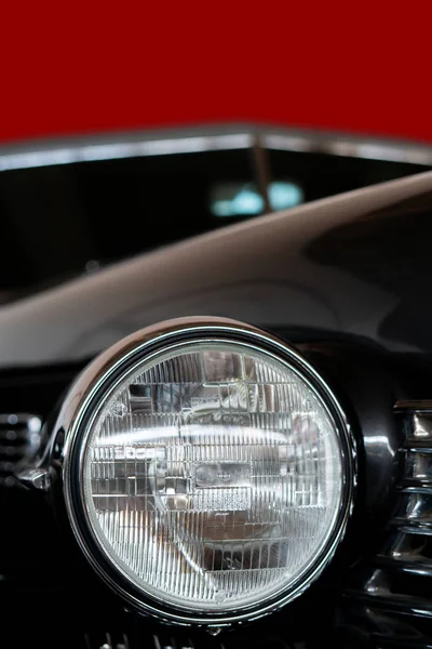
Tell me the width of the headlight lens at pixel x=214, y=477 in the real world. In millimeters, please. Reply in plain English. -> The physical width of the headlight lens at pixel x=214, y=477 comes out to 174 mm.
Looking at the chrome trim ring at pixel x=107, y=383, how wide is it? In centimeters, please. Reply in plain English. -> Measured across, the chrome trim ring at pixel x=107, y=383 comes to 19.4 cm.
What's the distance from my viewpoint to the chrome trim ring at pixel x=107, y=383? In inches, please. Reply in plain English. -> The z-distance from the camera to the chrome trim ring at pixel x=107, y=383 is 29.2 in.
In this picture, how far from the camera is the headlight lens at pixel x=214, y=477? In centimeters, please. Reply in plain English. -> In camera coordinates, the headlight lens at pixel x=214, y=477 has a depth of 74.1 cm.
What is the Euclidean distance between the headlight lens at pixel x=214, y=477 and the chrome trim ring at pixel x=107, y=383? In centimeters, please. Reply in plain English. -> As the crow flies, the headlight lens at pixel x=214, y=477 to the chrome trim ring at pixel x=107, y=383 is 9.0 cm.
